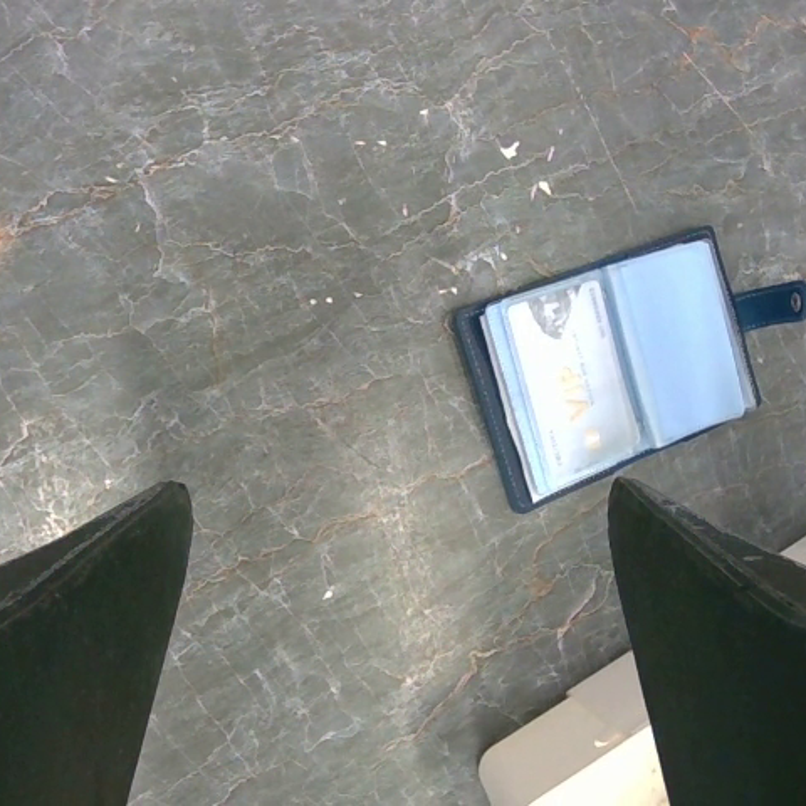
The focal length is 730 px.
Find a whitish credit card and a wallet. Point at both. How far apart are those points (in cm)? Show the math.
Whitish credit card: at (585, 420), depth ≈ 35.7 cm
Wallet: at (605, 353), depth ≈ 35.9 cm
Offset across the image ≈ 3.5 cm
Depth offset = 35.9 - 35.7 = 0.2 cm
Straight-line distance = √(offset across the image² + depth offset²) = √(3.5² + 0.2²) = 3.5 cm
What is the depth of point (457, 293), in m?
0.345
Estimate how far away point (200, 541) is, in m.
0.310
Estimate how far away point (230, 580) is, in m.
0.313
